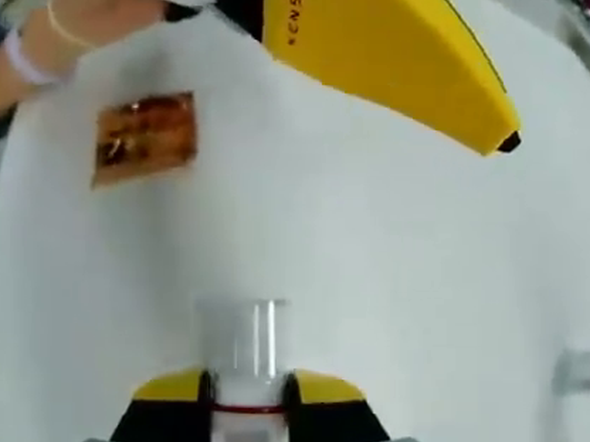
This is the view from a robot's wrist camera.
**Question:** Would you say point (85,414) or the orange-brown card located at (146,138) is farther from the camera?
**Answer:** orange-brown card located at (146,138)

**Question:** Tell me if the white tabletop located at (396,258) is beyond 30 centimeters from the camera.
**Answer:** No.

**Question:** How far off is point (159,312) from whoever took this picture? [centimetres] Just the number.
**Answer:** 12.8

